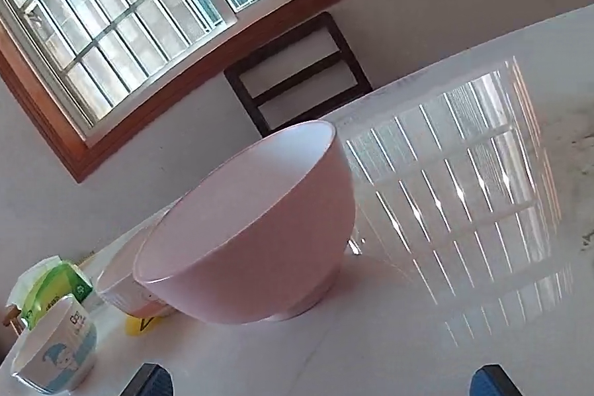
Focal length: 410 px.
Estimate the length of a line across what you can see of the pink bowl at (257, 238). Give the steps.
Physical size ≈ 11.5 cm
Opposite edges: (179, 310), (347, 164)
Apparent size = √((347 - 179)² + (310 - 164)²) = 223 px
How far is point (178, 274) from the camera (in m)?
0.180
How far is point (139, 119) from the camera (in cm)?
115.1
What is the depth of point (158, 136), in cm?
118.2
